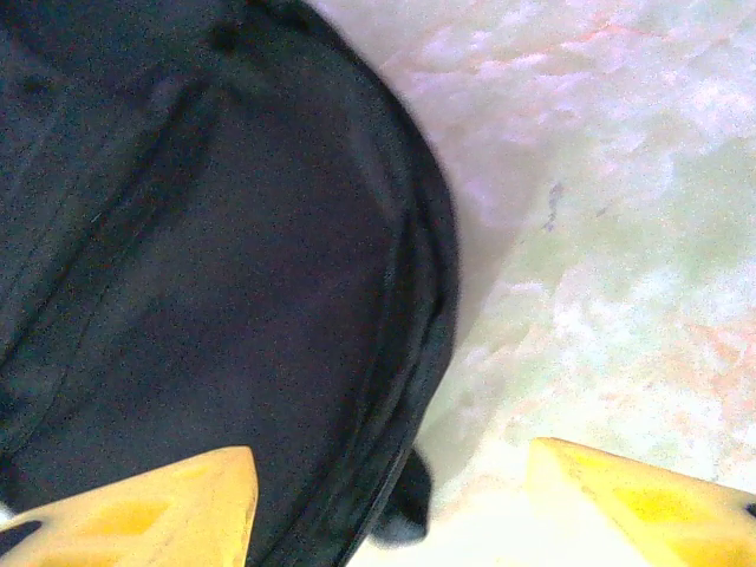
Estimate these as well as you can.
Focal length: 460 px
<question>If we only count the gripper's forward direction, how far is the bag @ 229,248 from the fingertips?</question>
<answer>approx. 16.5 cm</answer>
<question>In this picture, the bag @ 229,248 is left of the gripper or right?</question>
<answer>left</answer>
